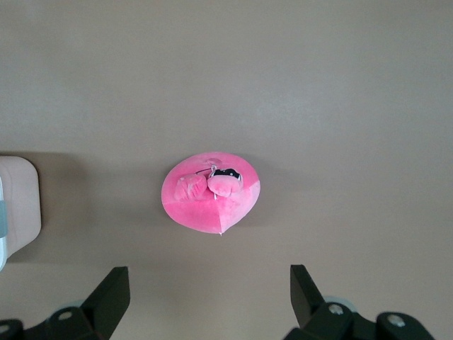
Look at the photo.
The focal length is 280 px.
1. Measure the width of the toy at [211, 189] from the image. (in inches)
6.7 inches
2. Depth estimate for the toy at [211, 189], please. (in inches)
17.1 inches
